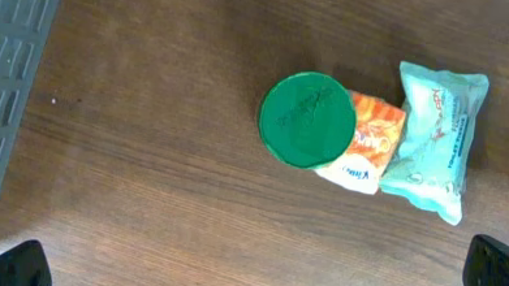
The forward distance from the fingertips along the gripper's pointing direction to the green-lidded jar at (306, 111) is 18.6 centimetres.
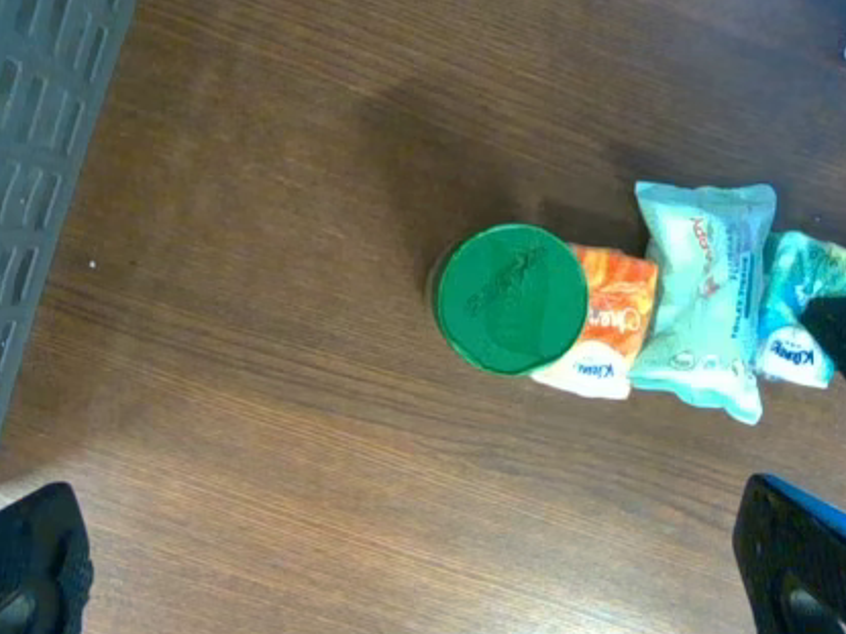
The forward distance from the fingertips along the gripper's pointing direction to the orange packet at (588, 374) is 21.4 centimetres.
